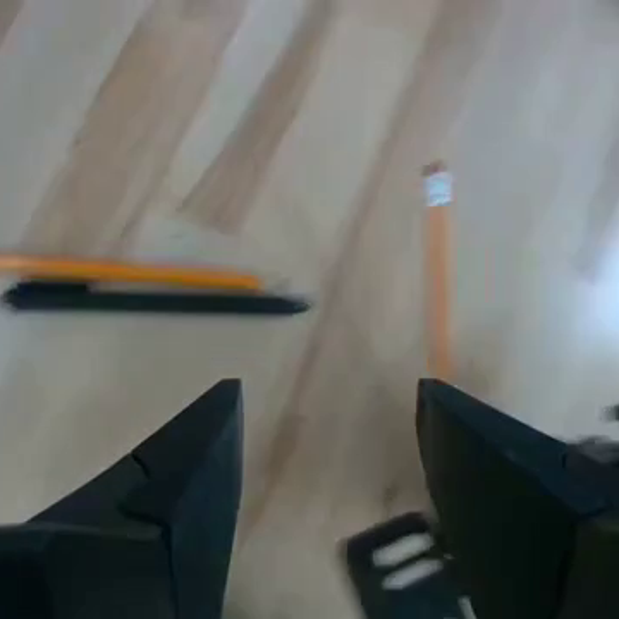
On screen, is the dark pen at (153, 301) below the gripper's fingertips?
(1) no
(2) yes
1
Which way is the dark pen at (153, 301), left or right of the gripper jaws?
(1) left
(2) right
1
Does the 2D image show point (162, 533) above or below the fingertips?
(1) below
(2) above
1
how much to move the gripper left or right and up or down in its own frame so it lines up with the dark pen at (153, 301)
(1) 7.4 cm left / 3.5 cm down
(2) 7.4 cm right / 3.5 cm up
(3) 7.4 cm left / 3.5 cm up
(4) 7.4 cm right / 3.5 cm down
1
